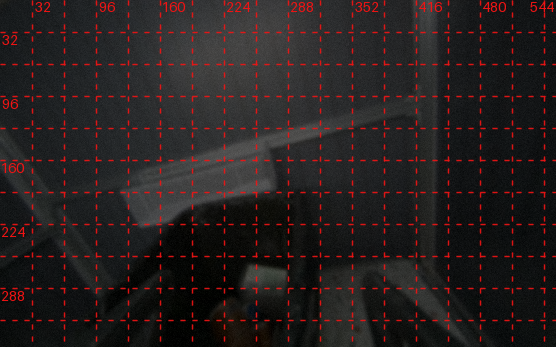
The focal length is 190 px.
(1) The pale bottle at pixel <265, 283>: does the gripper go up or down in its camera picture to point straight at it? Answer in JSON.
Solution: {"answer": "down"}
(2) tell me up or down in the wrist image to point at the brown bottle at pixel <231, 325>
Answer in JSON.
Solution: {"answer": "down"}
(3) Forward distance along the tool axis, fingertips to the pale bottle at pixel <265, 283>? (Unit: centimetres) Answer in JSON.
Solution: {"answer_cm": 21.8}
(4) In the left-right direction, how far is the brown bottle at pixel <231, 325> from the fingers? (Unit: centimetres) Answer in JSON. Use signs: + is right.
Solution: {"right_cm": -6.1}
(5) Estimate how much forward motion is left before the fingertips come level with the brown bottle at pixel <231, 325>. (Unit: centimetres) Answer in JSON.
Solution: {"answer_cm": 12.8}
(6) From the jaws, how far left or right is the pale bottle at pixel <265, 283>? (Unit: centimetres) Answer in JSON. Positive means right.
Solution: {"right_cm": -0.3}
